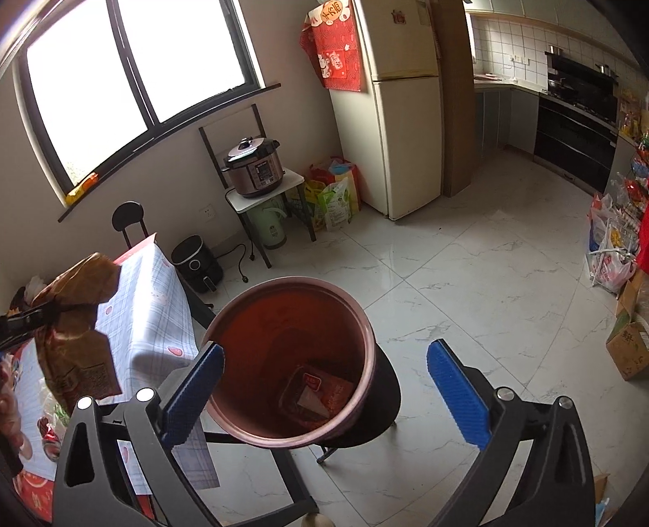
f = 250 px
1. Let me check the distance from the surface at (x=244, y=335) to the surface at (x=372, y=468). (Unit: cm) Just the number.
71.1
2. From this vantage point, how far off is the surface at (x=354, y=71)? (Unit: cm) Just the number.
96.1
3. Straight-line distance, the surface at (x=293, y=124) to the surface at (x=354, y=71)? (Unit: cm) Just the number.
57.4
4. Could you estimate how far the surface at (x=223, y=328) is from the camera? (Unit: cm) Just the number.
37.0
5. closest to cam between the surface at (x=362, y=214) and the surface at (x=372, y=468)?
surface at (x=372, y=468)
